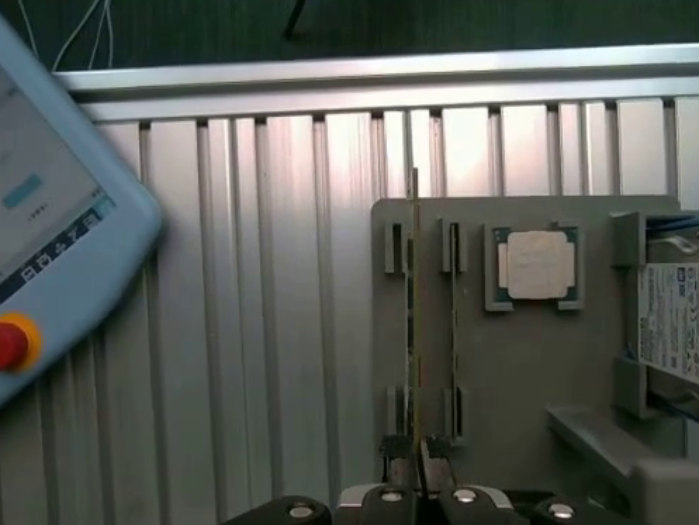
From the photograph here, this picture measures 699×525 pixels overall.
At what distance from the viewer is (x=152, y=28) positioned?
4.099 ft

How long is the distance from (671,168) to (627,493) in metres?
0.23

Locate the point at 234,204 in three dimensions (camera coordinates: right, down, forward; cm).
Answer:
(-7.8, -3.9, 38.6)

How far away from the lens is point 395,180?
1.240 ft

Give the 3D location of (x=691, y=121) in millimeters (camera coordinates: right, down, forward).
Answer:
(233, -96, 365)

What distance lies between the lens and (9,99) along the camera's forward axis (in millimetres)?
362

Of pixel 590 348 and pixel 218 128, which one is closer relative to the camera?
pixel 590 348

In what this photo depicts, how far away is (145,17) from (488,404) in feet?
4.00

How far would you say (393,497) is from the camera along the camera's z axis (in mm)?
108

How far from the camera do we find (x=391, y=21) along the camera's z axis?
1.20 meters

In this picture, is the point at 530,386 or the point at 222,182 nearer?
the point at 530,386

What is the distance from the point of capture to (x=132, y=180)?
360 mm

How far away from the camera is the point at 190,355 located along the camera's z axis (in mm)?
384

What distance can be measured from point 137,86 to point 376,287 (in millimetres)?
213

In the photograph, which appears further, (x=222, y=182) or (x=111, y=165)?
(x=222, y=182)

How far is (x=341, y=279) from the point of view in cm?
37.7

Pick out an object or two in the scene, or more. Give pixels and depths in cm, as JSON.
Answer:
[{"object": "control pendant", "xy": [4, 218], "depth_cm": 36.3}]

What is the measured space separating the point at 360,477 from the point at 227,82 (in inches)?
11.21
